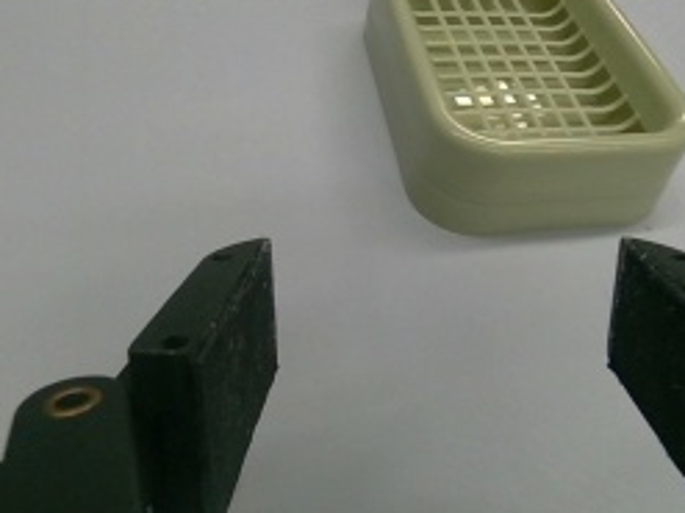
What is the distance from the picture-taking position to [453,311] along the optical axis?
16.1 cm

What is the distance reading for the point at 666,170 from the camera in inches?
6.77

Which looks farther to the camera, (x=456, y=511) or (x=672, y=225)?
(x=672, y=225)

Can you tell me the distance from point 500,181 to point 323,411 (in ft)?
0.257

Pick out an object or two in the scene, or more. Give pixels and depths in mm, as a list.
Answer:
- soap dish (528, 84): 202 mm

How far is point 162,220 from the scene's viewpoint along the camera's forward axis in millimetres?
174

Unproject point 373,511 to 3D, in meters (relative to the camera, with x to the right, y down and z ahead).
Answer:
(0.007, 0.055, 0.129)

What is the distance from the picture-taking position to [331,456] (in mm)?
136

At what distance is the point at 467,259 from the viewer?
17.2 centimetres

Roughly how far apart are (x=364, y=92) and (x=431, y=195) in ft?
0.202

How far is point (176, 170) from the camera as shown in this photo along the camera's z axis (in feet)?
0.611

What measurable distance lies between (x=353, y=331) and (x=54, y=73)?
14.2 cm

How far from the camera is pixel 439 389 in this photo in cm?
14.7

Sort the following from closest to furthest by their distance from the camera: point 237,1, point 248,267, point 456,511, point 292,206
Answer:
point 248,267 < point 456,511 < point 292,206 < point 237,1

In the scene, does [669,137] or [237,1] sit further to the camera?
[237,1]

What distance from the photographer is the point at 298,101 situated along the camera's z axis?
0.211m

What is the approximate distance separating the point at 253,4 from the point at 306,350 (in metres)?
0.161

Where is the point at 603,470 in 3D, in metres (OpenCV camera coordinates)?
(0.061, 0.050, 0.136)
